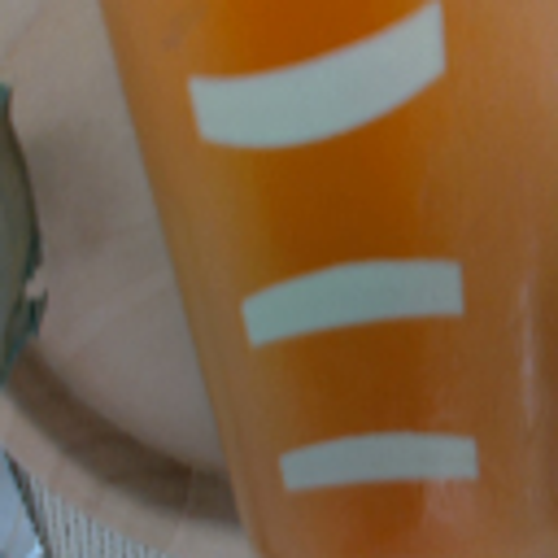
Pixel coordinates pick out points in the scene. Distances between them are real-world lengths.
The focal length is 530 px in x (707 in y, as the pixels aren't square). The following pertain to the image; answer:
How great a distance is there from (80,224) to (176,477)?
37 mm

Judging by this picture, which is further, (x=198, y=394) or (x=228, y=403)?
(x=198, y=394)

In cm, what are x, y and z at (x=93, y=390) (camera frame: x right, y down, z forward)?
(-3.2, 1.4, 9.2)

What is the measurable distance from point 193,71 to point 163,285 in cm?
4.5

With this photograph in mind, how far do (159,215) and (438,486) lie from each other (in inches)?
1.45

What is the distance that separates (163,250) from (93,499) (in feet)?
0.110

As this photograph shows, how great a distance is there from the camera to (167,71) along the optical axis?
0.151 ft

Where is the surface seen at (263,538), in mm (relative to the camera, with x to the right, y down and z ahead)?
(-2, 24, 67)

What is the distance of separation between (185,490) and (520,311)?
0.065 meters

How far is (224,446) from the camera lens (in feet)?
0.222

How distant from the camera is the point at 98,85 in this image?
0.075 m

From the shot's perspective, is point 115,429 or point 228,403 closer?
point 228,403

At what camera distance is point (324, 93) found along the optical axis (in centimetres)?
4.3

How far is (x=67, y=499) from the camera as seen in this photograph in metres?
0.089

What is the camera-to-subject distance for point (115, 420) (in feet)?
0.309

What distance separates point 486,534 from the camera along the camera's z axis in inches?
2.26

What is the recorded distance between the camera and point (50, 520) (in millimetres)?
110

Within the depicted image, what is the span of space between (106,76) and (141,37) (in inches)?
1.23

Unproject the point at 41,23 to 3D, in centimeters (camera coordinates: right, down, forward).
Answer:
(-3.2, -2.7, 7.3)

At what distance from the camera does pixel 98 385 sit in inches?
3.61

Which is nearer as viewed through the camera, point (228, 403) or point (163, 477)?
point (228, 403)
